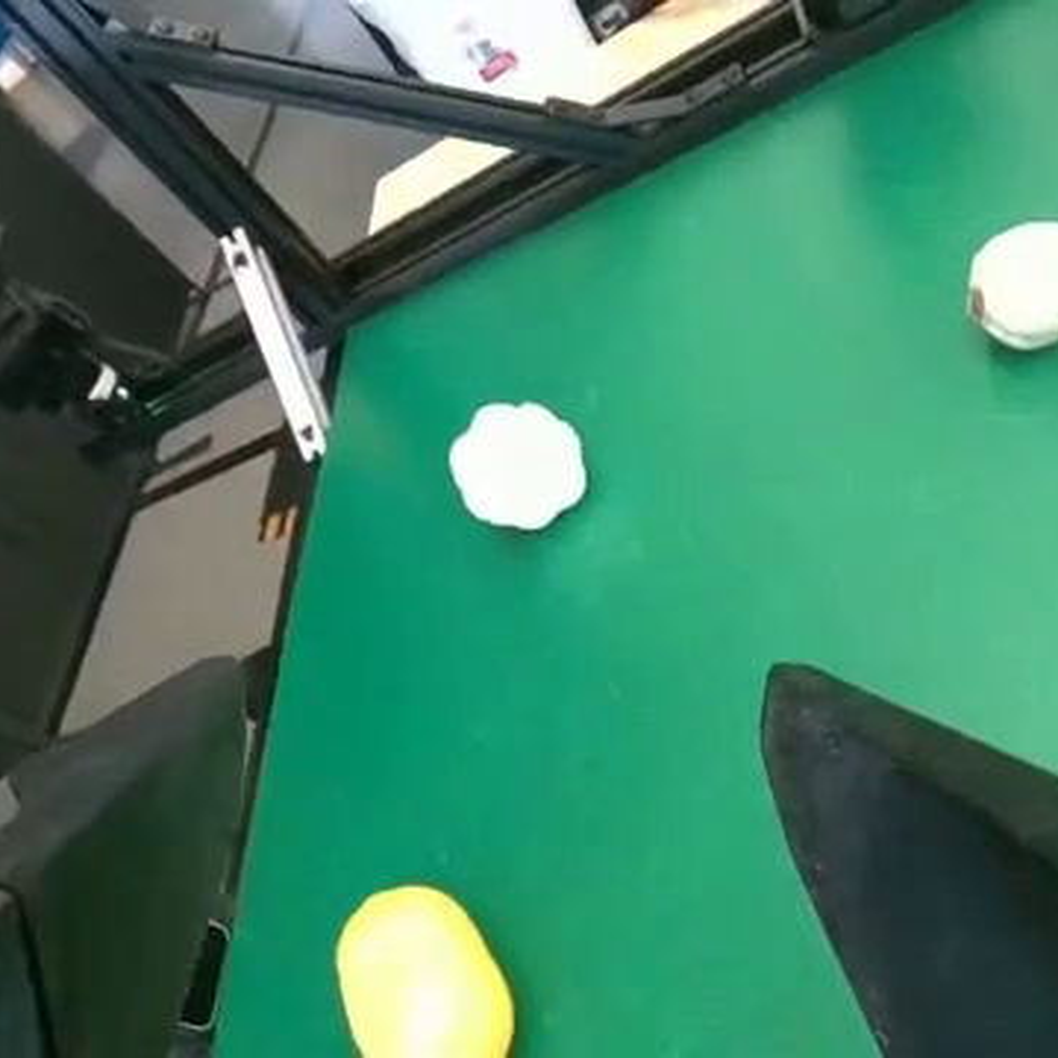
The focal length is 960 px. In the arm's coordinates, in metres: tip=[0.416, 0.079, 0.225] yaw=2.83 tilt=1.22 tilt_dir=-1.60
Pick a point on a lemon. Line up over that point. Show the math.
Lemon: pixel (421, 971)
Spot straight below the gripper: below the image
Error right in the image ≈ -0.145 m
Error up in the image ≈ 0.049 m
Image right, in the arm's axes = (cos(yaw), sin(yaw)) = (cos(2.83), sin(2.83)) = (-0.952, 0.307)
Image up, in the arm's axes = (-sin(yaw), cos(yaw)) = (-0.307, -0.952)
Move = error right · image right + error up · image up = -0.145 · (-0.952, 0.307) + 0.049 · (-0.307, -0.952) = (0.123, -0.091) m
New position = tip + move = (0.416, 0.079) + (0.123, -0.091) = (0.539, -0.012) m
Length of the move = √(0.123² + (-0.091)²) = 0.153 m
Lined up to begin with (within 0.02 m)? 0.153 ≥ 0.02, so no
